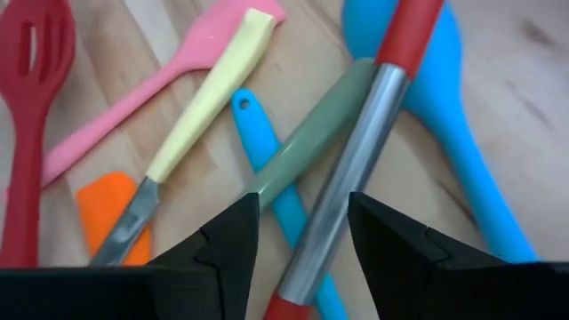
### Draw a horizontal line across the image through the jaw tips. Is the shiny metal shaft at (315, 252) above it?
No.

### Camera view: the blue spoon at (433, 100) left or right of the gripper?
Easy: right.

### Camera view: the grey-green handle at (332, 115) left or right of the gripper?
Easy: right.

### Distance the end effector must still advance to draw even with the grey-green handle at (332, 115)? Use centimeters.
Approximately 4.0 cm.

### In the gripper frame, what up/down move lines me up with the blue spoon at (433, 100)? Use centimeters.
The up/down offset of the blue spoon at (433, 100) from the tool axis, in the gripper's frame, is 3.3 cm up.

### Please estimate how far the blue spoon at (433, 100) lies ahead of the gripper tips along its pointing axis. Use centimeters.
I'd say 4.6 cm.

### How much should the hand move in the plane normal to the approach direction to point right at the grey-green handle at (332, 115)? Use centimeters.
The gripper should go 1.3 cm to the right and 2.8 cm up.

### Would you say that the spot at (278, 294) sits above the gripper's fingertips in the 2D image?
No.

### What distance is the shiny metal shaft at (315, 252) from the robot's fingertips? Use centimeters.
Approximately 2.2 cm.

